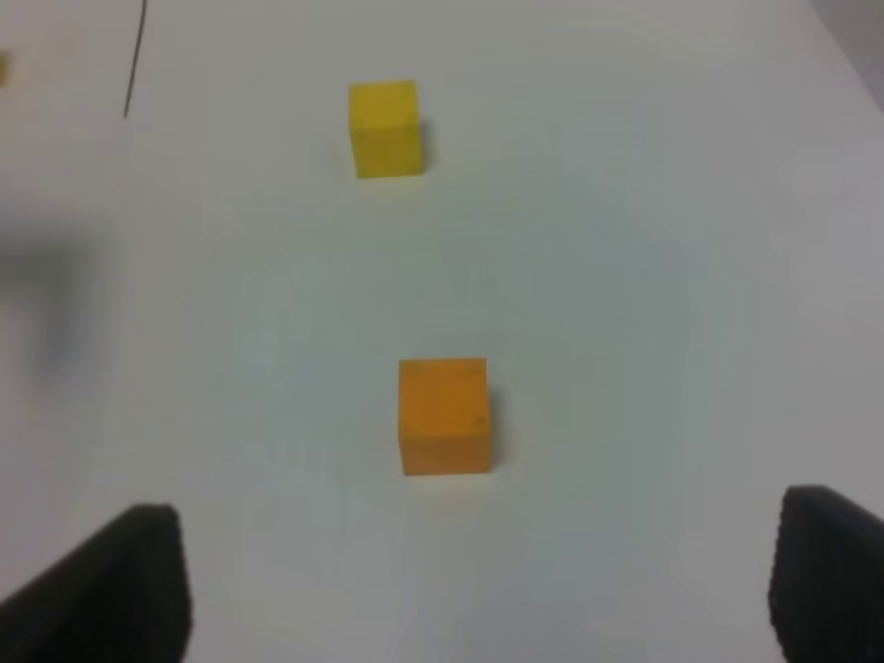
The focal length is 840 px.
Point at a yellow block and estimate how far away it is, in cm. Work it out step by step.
Location: (383, 126)
Endpoints: (382, 82), (389, 176)
Apparent span = √((389 − 382)² + (176 − 82)²) = 94 px
Actual span ≈ 5.5 cm
Distance = focal length × actual span ÷ apparent span = 840 × 5.5 ÷ 94 = 49.1 cm
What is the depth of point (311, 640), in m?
0.348
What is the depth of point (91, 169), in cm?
52.3
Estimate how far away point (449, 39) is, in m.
0.610
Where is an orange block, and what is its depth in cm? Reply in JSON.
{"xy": [445, 413], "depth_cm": 36.9}
